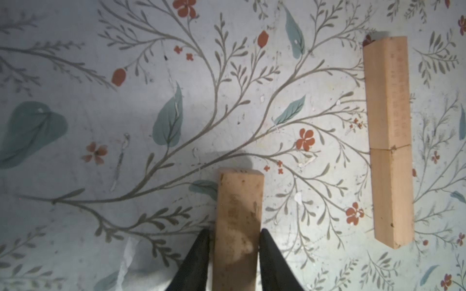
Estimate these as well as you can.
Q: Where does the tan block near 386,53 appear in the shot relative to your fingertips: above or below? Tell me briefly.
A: In the shot, the tan block near 386,53 is above the fingertips.
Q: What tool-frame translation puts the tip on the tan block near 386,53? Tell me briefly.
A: It's 104 millimeters to the right, 90 millimeters up and 63 millimeters forward.
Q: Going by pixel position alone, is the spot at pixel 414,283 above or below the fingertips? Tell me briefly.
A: In the picture, the spot at pixel 414,283 is below the fingertips.
